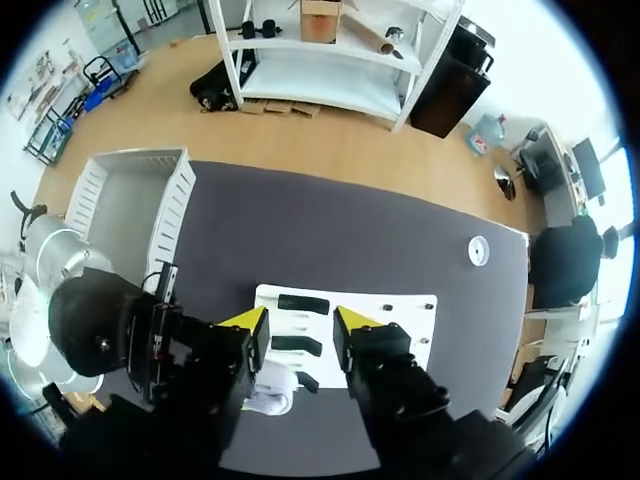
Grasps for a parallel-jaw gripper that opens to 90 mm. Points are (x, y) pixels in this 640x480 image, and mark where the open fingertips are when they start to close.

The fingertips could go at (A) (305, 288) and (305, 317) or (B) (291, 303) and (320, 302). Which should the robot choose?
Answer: A

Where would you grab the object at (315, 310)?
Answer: [[301, 316], [305, 288]]

